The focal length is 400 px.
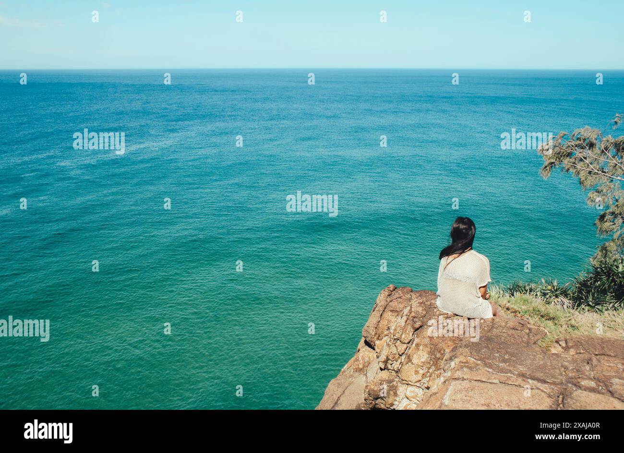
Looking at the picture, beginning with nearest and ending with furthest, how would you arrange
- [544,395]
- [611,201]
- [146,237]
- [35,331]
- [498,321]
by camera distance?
[544,395] → [498,321] → [611,201] → [35,331] → [146,237]

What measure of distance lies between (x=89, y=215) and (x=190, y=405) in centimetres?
4617

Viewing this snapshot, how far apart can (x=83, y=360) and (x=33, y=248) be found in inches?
1069

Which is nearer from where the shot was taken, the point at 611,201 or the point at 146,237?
the point at 611,201

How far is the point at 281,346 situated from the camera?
38719 millimetres

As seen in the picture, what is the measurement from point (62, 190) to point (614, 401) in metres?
86.6

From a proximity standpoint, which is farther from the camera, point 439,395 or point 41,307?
point 41,307

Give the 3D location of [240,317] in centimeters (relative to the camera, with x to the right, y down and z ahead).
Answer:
(-776, 983, 4325)

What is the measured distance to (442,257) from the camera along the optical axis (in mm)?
9953

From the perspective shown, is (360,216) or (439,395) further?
(360,216)

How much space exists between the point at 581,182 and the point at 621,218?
403 cm

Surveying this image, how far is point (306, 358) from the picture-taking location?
36.8 metres

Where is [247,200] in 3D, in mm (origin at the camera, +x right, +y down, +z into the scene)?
(-11774, -4718, 73500)

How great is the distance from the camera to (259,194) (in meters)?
76.9

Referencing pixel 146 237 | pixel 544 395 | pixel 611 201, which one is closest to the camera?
pixel 544 395

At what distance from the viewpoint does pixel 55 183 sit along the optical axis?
78.7 meters

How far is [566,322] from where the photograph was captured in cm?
1293

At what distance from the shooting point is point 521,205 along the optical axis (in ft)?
227

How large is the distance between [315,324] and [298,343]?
3380 mm

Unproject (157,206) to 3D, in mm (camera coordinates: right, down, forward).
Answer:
(-27475, -3536, 71000)

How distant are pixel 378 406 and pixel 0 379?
124 ft

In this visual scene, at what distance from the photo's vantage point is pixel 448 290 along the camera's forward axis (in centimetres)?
1015

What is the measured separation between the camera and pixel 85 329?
41156 mm
